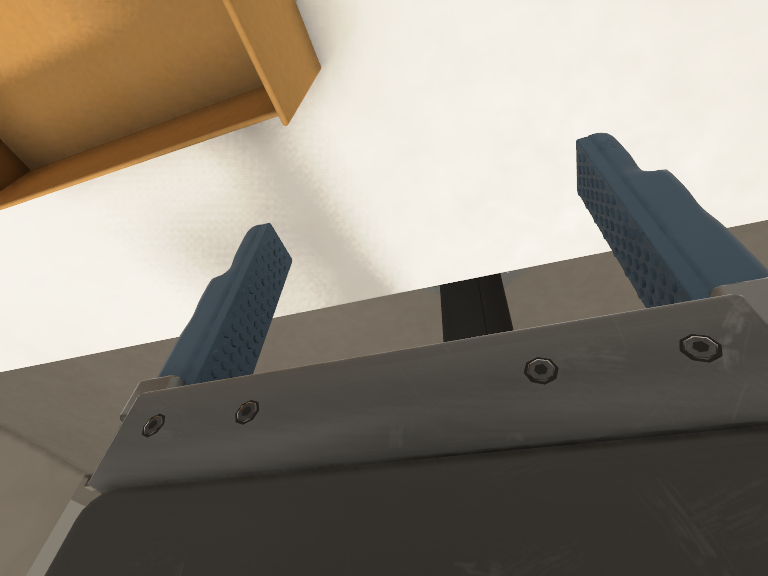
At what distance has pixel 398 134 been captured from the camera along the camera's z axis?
36.6 cm

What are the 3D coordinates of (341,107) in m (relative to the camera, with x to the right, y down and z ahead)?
(-0.037, -0.156, 0.353)

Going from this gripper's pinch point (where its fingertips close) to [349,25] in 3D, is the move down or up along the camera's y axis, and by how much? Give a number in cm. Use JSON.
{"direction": "up", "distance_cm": 17.0}

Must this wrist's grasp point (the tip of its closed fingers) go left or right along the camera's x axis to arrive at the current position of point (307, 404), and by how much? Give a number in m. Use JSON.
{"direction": "left", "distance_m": 0.025}

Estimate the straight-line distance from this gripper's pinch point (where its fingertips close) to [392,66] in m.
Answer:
0.23

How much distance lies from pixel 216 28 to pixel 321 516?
0.37 metres

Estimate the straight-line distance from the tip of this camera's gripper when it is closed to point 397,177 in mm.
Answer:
255

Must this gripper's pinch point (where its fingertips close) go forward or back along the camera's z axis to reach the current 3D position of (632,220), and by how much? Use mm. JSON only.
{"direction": "back", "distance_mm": 54}

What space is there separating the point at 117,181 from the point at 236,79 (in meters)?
0.18

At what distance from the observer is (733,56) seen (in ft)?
1.02

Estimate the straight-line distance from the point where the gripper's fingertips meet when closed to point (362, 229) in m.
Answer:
0.29

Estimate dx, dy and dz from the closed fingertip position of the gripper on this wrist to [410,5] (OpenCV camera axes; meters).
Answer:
(0.008, -0.178, 0.149)

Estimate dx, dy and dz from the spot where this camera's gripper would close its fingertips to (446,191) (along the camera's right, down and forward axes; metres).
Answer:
(0.050, -0.065, 0.251)

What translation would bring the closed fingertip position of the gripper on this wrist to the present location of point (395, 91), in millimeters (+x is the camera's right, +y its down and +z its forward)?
(-2, -134, 190)

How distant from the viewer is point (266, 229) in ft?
0.51

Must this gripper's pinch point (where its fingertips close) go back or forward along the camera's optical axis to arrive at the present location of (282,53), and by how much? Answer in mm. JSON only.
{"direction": "forward", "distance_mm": 106}

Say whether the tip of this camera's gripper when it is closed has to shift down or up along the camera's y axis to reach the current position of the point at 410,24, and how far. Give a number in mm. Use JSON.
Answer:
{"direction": "up", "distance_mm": 169}

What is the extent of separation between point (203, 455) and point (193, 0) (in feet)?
1.16

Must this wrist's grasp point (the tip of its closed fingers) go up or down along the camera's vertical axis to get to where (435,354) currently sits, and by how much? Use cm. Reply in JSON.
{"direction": "down", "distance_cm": 4.1}

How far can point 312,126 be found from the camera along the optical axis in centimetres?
36.6
